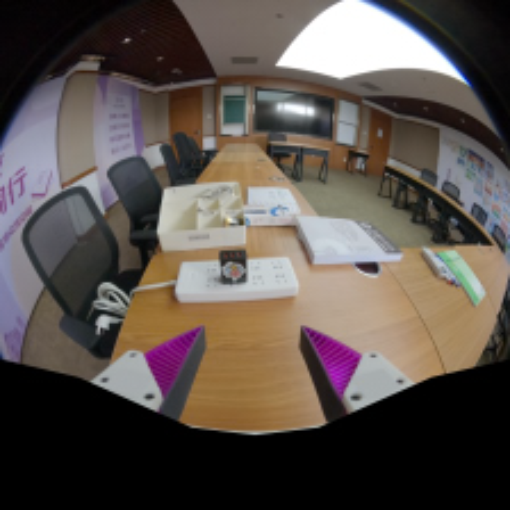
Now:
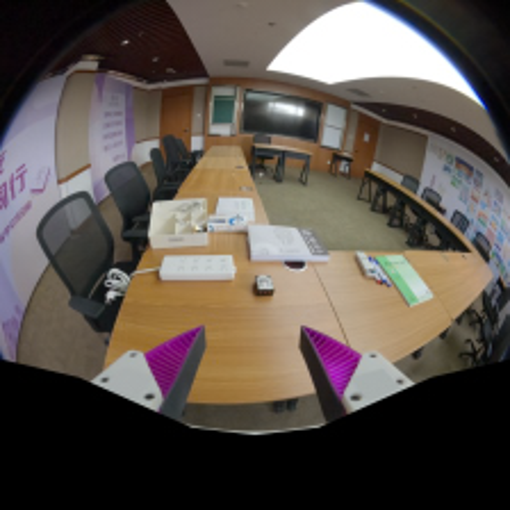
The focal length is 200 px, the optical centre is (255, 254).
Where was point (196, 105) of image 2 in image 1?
[206, 106]
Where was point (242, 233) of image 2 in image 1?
[289, 227]
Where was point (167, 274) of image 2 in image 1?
[188, 292]
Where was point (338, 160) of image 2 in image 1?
[354, 157]
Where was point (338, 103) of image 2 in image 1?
[349, 99]
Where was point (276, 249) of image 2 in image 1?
[344, 247]
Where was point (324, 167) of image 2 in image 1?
[340, 165]
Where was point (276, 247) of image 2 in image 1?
[342, 244]
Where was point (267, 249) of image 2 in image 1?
[333, 247]
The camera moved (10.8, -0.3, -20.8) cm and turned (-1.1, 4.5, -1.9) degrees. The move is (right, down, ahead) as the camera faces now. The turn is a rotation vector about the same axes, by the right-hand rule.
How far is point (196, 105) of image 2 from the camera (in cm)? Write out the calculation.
Same point in image 1: (206, 106)
Lens distortion: too large to triangulate
Depth by eye ≈ 407.7 cm
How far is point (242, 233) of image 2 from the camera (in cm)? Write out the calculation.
Same point in image 1: (289, 227)
Lens distortion: small
Corrected for the turn = (289, 227) rotated by (1.1, -4.5, 1.9) degrees = (274, 224)
Parallax in x = 274 − 242 = 32 px
Pixels from centre = 274 − 255 = 19 px
Depth = (focal length × move right − pixels from centre × move ahead) / parallax = (200 × 10.8 − 19 × (-20.8)) / 32 = (2160 − (-395.2)) / 32 = 2555.2 / 32 = 79.8 cm
